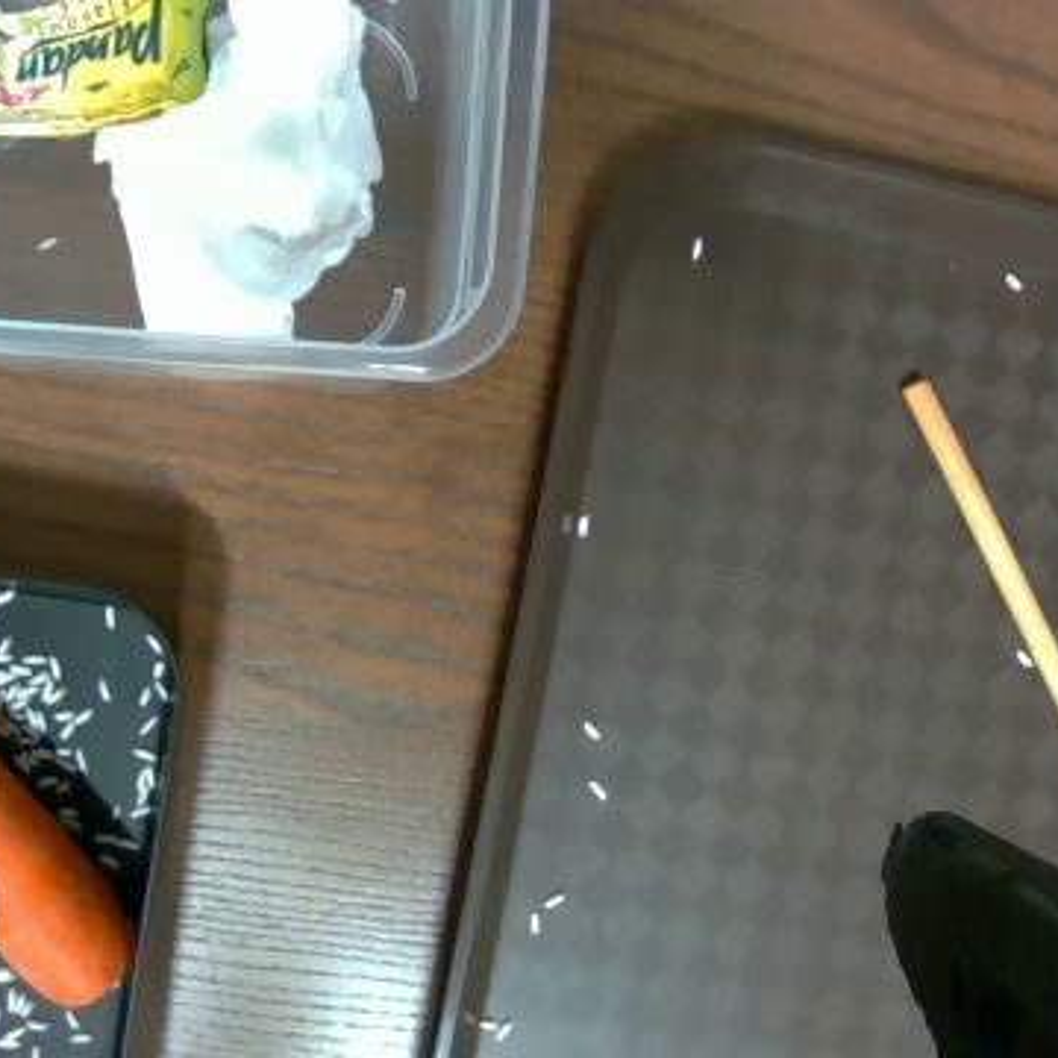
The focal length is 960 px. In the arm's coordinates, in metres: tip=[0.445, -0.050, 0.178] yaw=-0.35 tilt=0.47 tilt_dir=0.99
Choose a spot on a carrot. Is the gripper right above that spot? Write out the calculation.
Carrot: at (63, 930)
Spot straight below the gripper: (360, 645)
Error right in the picture ~ -0.077 m
Error up in the picture ~ -0.071 m
Picture right, in the arm's axes = (cos(yaw), sin(yaw)) = (cos(-0.35), sin(-0.35)) = (0.939, -0.343)
Picture up, in the arm's axes = (-sin(yaw), cos(yaw)) = (0.343, 0.939)
Move = error right * picture right + error up * picture up = -0.077 * (0.939, -0.343) + (-0.071) * (0.343, 0.939) = (-0.097, -0.040) m
New position = tip + move = (0.445, -0.050) + (-0.097, -0.040) = (0.348, -0.090) m
Distance to move = sqrt((-0.097)**2 + (-0.040)**2) = 0.105 m
Lined up (within 0.02 m)? 0.105 >= 0.02, so no
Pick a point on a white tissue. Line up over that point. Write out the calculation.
White tissue: at (245, 174)
Spot straight below the gripper: (360, 645)
Error right in the picture ~ -0.032 m
Error up in the picture ~ 0.126 m
Picture right, in the arm's axes = (cos(yaw), sin(yaw)) = (cos(-0.35), sin(-0.35)) = (0.939, -0.343)
Picture up, in the arm's axes = (-sin(yaw), cos(yaw)) = (0.343, 0.939)
Move = error right * picture right + error up * picture up = -0.032 * (0.939, -0.343) + 0.126 * (0.343, 0.939) = (0.013, 0.129) m
New position = tip + move = (0.445, -0.050) + (0.013, 0.129) = (0.458, 0.079) m
Distance to move = sqrt(0.013**2 + 0.129**2) = 0.130 m
Lined up to begin with (within 0.02 m)? 0.130 >= 0.02, so no
